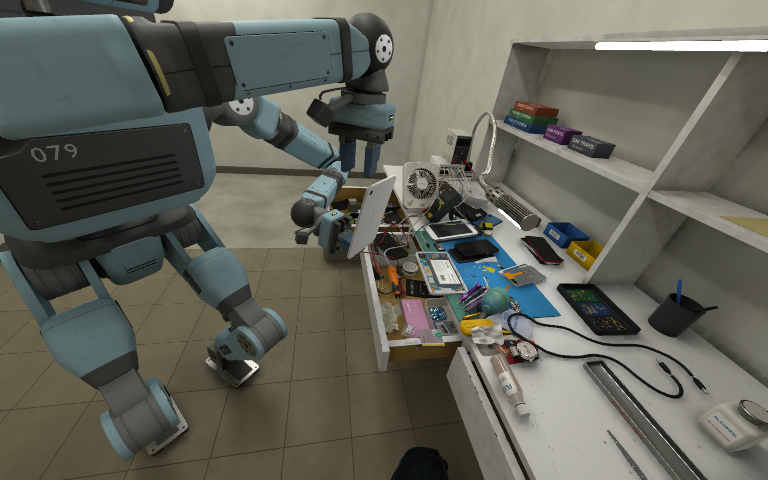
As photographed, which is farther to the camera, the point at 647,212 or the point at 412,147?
the point at 412,147

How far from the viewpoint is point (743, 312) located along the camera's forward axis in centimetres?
67.2

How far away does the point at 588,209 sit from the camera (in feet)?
3.502

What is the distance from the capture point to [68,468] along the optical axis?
0.953m

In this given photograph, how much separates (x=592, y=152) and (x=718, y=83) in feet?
1.089

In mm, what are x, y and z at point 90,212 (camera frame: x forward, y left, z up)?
(527, 552, 52)

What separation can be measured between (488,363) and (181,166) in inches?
31.27

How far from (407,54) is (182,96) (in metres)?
3.070

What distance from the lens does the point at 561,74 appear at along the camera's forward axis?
1.186 meters

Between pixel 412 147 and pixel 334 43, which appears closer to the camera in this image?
pixel 334 43

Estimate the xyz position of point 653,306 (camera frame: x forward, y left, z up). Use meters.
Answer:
(0.814, -0.782, -0.193)

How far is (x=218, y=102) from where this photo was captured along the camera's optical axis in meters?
0.281

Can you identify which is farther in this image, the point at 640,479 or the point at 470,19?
the point at 470,19

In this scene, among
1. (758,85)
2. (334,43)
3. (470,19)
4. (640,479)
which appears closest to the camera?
(334,43)

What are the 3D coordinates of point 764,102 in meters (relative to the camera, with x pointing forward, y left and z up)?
(0.598, -0.812, 0.294)

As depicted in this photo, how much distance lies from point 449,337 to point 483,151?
42.45 inches

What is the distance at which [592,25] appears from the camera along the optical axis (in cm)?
104.7

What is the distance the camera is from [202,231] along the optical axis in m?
0.958

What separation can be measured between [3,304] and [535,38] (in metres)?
2.782

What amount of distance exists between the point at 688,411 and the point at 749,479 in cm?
10.7

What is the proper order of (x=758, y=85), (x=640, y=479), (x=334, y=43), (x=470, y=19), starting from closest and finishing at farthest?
(x=334, y=43), (x=640, y=479), (x=758, y=85), (x=470, y=19)

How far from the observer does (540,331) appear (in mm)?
688

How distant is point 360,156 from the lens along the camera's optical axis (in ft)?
10.716
